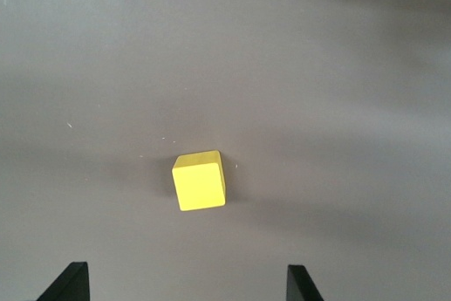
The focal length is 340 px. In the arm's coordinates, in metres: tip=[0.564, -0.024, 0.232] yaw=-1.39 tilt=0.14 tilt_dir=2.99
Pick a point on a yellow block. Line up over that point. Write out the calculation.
Yellow block: at (198, 176)
Where the gripper would land: (208, 162)
Error right in the picture ≈ -0.011 m
Error up in the picture ≈ -0.013 m
Picture right, in the arm's axes = (cos(yaw), sin(yaw)) = (cos(-1.39), sin(-1.39)) = (0.180, -0.984)
Picture up, in the arm's axes = (-sin(yaw), cos(yaw)) = (0.984, 0.180)
Move = error right × picture right + error up × picture up = -0.011 × (0.180, -0.984) + (-0.013) × (0.984, 0.180) = (-0.015, 0.008) m
Target = tip + move = (0.564, -0.024) + (-0.015, 0.008) = (0.549, -0.016) m
Distance to move = √((-0.015)² + 0.008²) = 0.017 m
Lined up to begin with (within 0.02 m)? 0.017 < 0.02, so yes
